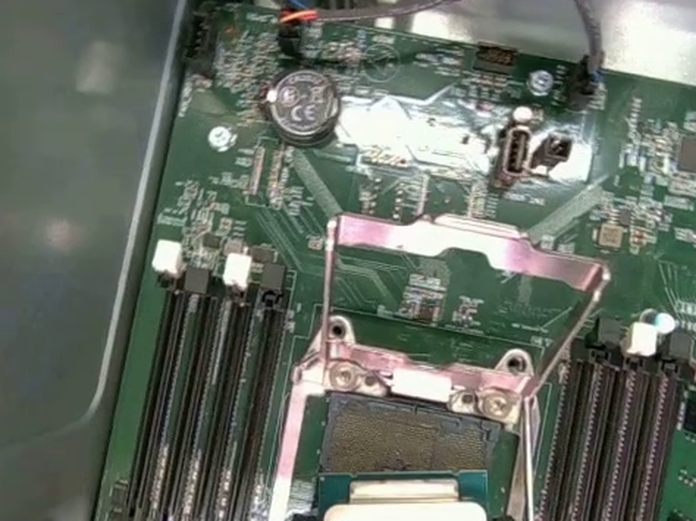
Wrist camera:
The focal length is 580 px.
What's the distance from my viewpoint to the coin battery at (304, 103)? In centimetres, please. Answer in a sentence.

I'd say 17.9 cm.

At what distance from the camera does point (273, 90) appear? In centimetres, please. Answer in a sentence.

Its depth is about 18.0 cm.

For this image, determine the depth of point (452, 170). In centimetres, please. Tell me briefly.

Somewhere near 18.1 cm.

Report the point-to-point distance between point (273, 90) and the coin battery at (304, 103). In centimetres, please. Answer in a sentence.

That's roughly 1.0 cm.

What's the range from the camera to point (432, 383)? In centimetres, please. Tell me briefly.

Close to 16.4 cm.

